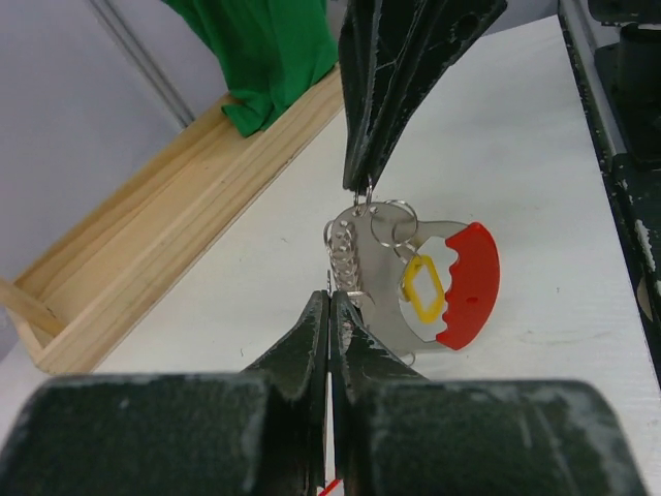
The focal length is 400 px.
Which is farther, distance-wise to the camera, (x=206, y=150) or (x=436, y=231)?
(x=206, y=150)

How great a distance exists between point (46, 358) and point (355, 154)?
40.3 cm

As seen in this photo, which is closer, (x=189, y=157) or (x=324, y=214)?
(x=324, y=214)

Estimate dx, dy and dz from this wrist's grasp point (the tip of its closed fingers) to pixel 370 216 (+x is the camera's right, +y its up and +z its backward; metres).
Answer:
(0.018, 0.033, -0.037)

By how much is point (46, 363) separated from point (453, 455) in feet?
1.596

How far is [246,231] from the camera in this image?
1.618 feet

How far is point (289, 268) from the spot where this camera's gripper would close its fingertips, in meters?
0.271

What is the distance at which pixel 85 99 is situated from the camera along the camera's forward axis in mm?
690

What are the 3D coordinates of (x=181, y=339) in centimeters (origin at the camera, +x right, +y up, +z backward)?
(-15.9, -9.4, -41.1)

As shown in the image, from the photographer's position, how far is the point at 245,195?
1.708 ft

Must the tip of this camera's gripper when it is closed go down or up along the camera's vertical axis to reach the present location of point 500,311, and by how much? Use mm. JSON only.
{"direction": "down", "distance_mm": 28}

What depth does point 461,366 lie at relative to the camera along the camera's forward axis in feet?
0.909

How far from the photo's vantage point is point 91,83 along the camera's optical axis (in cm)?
70.2

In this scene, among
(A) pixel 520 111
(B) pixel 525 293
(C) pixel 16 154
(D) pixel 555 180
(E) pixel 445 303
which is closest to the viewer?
(E) pixel 445 303

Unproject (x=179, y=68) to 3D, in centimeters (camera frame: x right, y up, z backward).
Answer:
(-32.0, 36.2, -81.0)

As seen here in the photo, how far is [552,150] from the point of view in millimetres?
379

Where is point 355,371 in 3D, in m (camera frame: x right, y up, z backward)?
(0.004, -0.024, -0.078)

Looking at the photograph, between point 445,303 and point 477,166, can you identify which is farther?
point 477,166

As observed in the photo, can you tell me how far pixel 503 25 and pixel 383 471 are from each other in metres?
0.735

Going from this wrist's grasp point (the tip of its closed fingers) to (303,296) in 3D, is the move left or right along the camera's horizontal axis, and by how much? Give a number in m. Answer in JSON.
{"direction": "left", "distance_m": 0.030}

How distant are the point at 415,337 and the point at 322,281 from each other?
0.571 feet

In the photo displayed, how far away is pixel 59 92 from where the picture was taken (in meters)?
0.652

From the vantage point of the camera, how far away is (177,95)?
0.848 metres

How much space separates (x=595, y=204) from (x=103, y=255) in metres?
0.618

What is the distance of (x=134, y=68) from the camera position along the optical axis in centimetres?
78.6

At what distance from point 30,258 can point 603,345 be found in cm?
71.1

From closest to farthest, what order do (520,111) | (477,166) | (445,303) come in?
(445,303)
(477,166)
(520,111)
